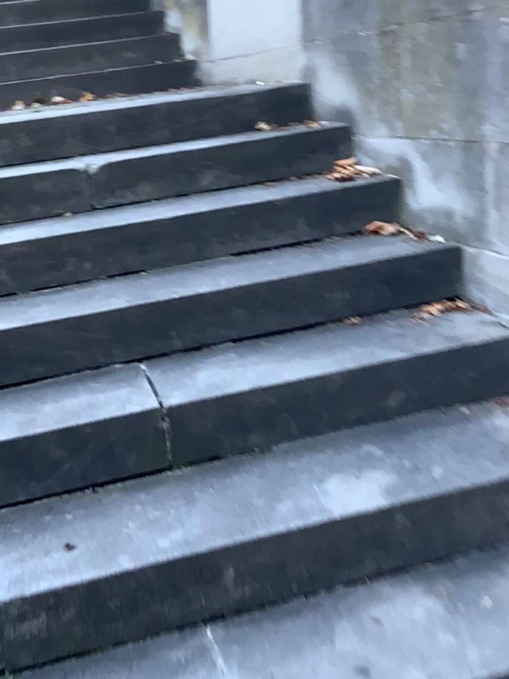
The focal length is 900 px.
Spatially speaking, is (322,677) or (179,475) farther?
(179,475)

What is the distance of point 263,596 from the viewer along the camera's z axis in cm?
171

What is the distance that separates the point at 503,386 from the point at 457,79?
81 centimetres

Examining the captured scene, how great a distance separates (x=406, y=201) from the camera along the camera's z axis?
104 inches

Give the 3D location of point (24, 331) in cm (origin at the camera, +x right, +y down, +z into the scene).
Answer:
(-55, -2, 215)

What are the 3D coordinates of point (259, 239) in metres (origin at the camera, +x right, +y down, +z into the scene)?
(0.01, -0.29, 2.57)

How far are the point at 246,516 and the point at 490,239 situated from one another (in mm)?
1001

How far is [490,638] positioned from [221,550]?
49 centimetres

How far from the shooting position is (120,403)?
197 cm

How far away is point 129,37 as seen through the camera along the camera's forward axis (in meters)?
4.80

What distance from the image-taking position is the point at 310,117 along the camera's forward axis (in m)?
3.05

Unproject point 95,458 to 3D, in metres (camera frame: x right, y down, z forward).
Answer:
(-0.33, 0.25, 1.91)

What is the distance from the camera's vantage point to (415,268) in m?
2.35

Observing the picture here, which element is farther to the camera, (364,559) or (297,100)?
(297,100)

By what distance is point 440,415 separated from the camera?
82.0 inches

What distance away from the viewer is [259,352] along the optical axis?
2.19 m

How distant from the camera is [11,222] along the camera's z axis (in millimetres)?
2583

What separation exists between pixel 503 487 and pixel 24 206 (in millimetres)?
1615

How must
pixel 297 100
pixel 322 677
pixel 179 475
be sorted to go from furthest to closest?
pixel 297 100 → pixel 179 475 → pixel 322 677

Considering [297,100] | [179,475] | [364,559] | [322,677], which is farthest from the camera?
[297,100]

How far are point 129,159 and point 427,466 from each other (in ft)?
4.77

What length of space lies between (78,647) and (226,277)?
1.01m

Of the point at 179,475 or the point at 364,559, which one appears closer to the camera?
the point at 364,559
